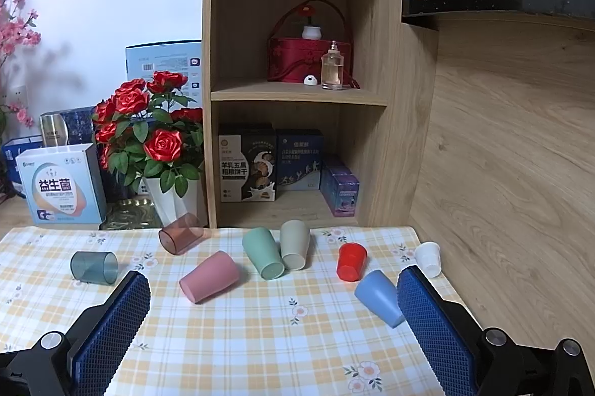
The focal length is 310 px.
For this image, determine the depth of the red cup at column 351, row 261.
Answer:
I'd say 62.9 cm.
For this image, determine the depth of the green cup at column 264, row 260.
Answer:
I'd say 62.5 cm.
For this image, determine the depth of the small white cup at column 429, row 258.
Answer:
I'd say 63.0 cm.
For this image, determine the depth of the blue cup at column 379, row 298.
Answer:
I'd say 52.3 cm.
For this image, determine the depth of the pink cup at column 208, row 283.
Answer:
I'd say 56.2 cm.
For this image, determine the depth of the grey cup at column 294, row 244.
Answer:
I'd say 66.6 cm.
